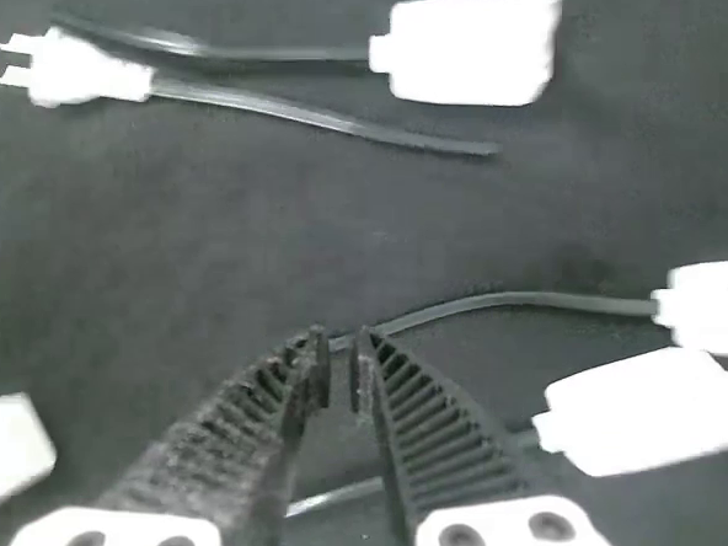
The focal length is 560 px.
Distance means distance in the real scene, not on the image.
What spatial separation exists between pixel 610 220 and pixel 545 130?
0.039 metres

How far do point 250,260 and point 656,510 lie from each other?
16.2cm

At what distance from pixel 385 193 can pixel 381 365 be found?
0.095 metres

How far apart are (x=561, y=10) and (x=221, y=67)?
0.408ft

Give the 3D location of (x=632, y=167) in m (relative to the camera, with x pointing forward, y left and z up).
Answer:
(0.196, -0.094, 0.037)

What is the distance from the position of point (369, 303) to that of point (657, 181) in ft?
0.355

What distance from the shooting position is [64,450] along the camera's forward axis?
0.661 ft

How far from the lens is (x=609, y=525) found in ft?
0.613

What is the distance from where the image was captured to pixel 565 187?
0.647ft

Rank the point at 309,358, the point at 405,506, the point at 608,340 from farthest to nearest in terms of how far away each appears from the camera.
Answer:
the point at 608,340, the point at 309,358, the point at 405,506

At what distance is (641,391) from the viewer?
0.584ft

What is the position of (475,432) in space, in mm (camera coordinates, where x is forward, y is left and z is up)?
(96, -19, -27)

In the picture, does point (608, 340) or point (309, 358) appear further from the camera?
point (608, 340)

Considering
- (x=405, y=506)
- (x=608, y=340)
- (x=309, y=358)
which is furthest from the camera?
(x=608, y=340)

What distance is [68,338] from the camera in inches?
8.06

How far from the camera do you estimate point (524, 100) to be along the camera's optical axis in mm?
196

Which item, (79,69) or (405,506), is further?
(79,69)

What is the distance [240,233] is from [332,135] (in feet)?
0.161

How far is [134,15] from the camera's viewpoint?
8.38 inches

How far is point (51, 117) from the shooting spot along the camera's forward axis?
21.2 cm

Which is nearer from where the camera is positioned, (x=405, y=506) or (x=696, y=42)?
(x=405, y=506)

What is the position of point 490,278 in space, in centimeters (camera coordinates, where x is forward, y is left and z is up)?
(19.6, -4.4, -0.2)

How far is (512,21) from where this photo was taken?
182mm
